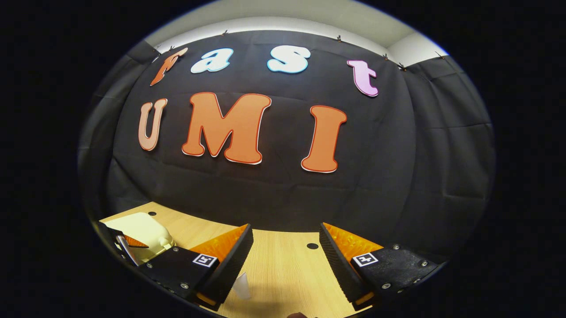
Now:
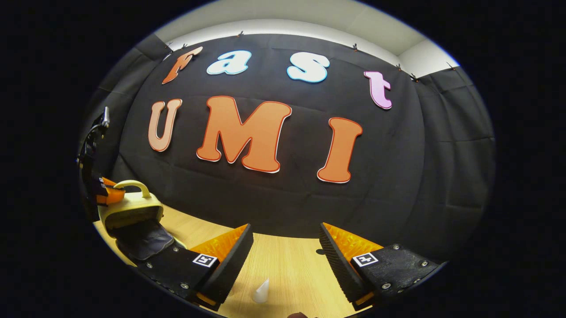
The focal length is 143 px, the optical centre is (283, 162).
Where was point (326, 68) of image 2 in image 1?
[307, 58]
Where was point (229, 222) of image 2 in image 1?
[218, 217]
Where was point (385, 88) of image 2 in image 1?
[371, 76]
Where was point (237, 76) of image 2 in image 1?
[218, 73]
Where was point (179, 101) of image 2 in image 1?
[165, 101]
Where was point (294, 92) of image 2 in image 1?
[274, 83]
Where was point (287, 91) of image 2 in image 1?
[267, 83]
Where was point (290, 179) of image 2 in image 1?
[274, 170]
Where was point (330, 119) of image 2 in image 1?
[312, 107]
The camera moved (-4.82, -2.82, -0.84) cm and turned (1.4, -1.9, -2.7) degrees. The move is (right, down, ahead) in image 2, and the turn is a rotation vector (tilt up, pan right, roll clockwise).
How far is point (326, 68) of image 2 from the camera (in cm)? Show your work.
In image 1: (307, 58)
Lens distortion: too large to triangulate
Estimated depth: about 50.1 cm
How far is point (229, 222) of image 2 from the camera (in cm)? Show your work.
In image 1: (218, 217)
Lens distortion: too large to triangulate
Estimated depth: about 60.3 cm
